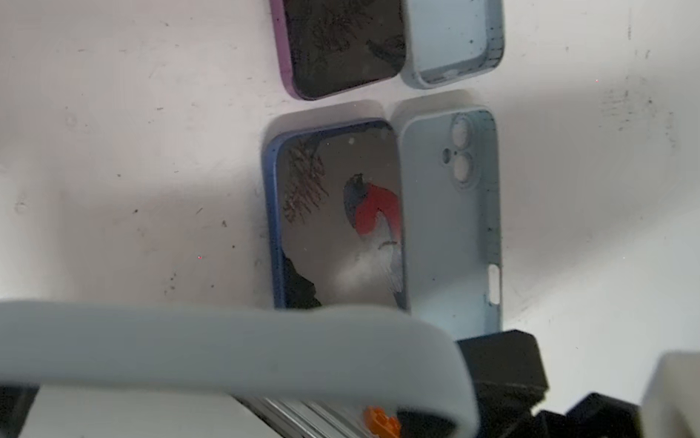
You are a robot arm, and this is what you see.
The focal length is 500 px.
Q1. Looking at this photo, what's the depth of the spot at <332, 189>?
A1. 229 millimeters

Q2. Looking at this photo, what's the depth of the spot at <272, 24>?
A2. 203 millimeters

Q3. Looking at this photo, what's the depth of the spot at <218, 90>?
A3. 190 millimeters

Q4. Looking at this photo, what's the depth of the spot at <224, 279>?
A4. 206 millimeters

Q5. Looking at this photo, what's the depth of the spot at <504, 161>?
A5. 332 millimeters

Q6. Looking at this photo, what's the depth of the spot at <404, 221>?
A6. 263 millimeters

